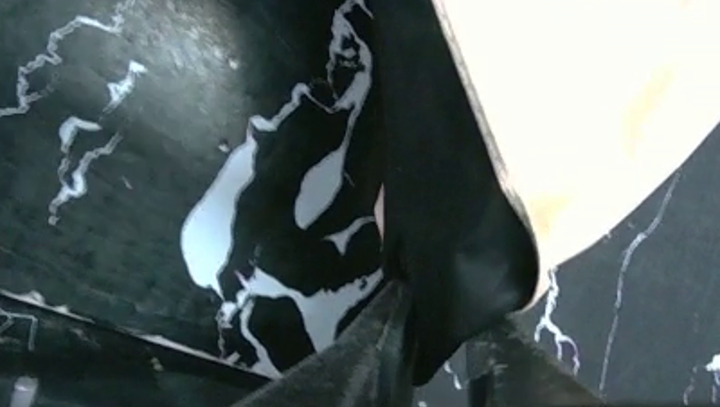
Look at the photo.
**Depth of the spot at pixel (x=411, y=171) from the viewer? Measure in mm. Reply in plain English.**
The distance from the camera to the spot at pixel (x=411, y=171) is 138 mm.

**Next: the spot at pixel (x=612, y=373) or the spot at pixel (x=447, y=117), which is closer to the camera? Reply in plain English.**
Of the spot at pixel (x=612, y=373) and the spot at pixel (x=447, y=117), the shallower in depth is the spot at pixel (x=447, y=117).

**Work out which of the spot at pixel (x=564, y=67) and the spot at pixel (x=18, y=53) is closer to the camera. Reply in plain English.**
Between the spot at pixel (x=564, y=67) and the spot at pixel (x=18, y=53), the lens is nearest to the spot at pixel (x=18, y=53).

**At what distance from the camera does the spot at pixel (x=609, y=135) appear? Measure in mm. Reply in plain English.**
Along the camera's viewing axis, the spot at pixel (x=609, y=135) is 165 mm out.

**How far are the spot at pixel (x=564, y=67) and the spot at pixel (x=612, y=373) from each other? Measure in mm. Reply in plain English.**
Measured point to point, the spot at pixel (x=564, y=67) and the spot at pixel (x=612, y=373) are 74 mm apart.

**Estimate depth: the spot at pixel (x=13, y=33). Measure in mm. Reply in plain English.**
The distance from the camera to the spot at pixel (x=13, y=33) comes out to 123 mm.

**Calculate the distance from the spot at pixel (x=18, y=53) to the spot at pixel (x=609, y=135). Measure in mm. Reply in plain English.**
distance from the spot at pixel (x=18, y=53) to the spot at pixel (x=609, y=135) is roughly 113 mm

